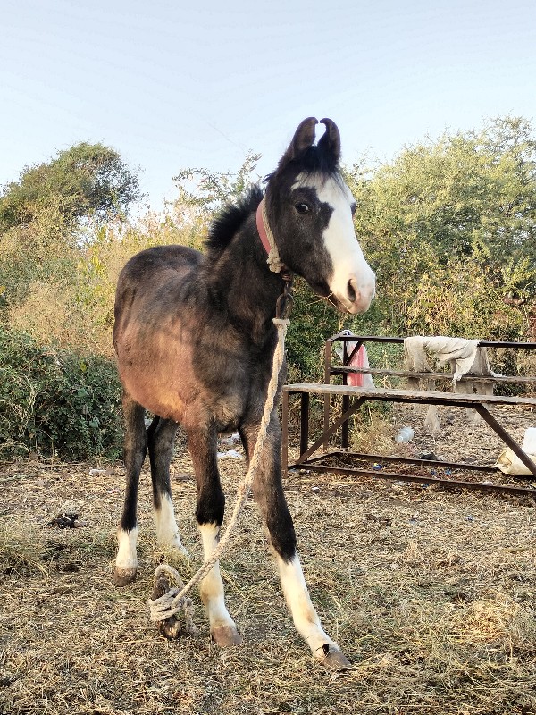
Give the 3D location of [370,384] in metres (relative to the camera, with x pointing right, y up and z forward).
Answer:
(1.07, -0.28, 6.77)

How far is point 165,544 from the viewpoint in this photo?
357 cm

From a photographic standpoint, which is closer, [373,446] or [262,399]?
[262,399]

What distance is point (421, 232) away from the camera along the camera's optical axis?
1516 centimetres

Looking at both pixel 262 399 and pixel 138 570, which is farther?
pixel 138 570

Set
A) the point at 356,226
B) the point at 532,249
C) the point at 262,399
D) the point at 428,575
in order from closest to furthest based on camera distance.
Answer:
the point at 262,399 → the point at 428,575 → the point at 356,226 → the point at 532,249

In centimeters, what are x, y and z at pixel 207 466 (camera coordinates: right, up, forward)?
(-25, -45, 265)

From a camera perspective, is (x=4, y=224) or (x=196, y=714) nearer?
(x=196, y=714)

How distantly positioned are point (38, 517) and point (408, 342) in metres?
3.78

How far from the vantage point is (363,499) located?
5.14 m

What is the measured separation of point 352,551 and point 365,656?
131 centimetres

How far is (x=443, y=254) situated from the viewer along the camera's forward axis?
44.5 ft

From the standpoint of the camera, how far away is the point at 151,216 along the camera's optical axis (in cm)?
1002

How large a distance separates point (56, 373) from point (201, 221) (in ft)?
13.1

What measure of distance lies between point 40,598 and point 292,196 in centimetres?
222

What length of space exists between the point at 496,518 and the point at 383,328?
14.3 ft

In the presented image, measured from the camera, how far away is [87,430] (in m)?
6.23

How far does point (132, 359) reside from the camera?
3385 mm

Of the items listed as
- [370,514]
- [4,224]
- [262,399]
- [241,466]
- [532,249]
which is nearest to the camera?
[262,399]

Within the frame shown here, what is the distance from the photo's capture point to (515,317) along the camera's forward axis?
985cm

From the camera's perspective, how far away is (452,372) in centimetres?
662

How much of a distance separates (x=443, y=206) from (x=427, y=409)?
950cm

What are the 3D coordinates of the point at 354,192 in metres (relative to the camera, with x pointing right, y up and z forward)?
(1.31, 2.51, 9.90)
